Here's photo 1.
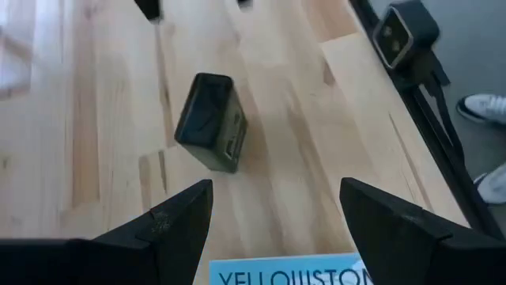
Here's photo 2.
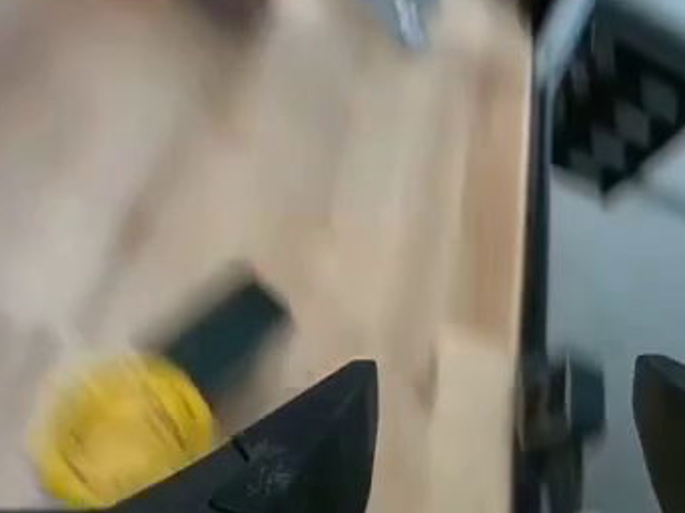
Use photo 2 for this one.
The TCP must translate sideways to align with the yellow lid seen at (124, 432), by 4 in left.
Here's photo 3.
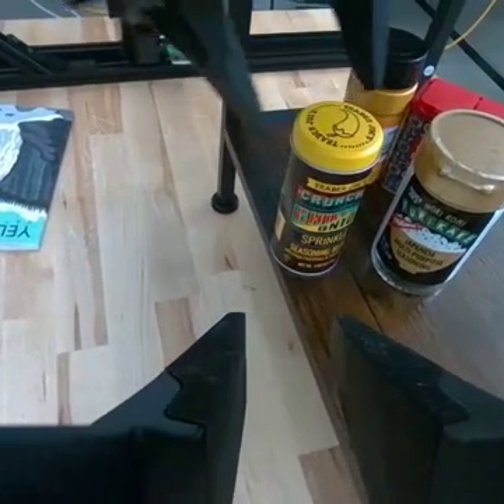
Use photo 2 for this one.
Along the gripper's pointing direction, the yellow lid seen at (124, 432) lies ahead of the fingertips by 3 in.
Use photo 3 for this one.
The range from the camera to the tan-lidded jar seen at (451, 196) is 9 in.
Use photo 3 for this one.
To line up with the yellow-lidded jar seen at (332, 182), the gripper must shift right.
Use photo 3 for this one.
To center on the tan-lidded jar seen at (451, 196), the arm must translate right.
